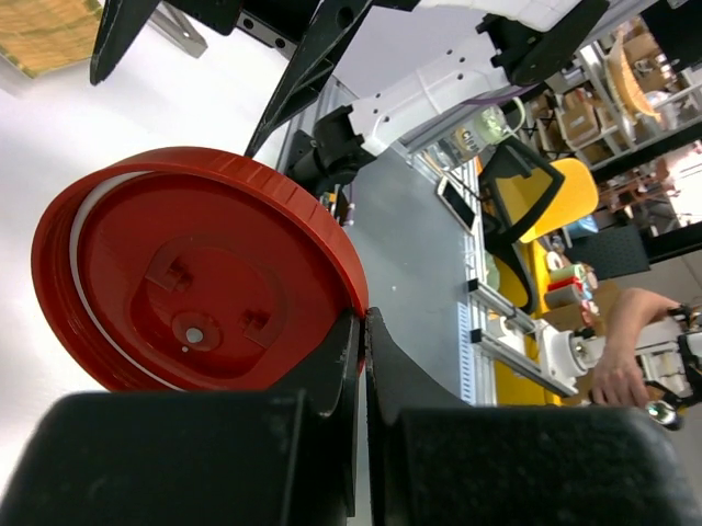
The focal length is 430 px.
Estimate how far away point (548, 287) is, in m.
2.520
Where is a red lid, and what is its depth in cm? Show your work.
Location: (191, 271)
Endpoints: (32, 268), (361, 268)
Size in the image = 361 − 32 = 329 px
Physical size ≈ 11.4 cm
Depth = focal length × physical size ÷ size in the image = 430 × 11.4 ÷ 329 = 14.9 cm
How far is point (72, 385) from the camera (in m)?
0.378
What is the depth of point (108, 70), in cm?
20.6
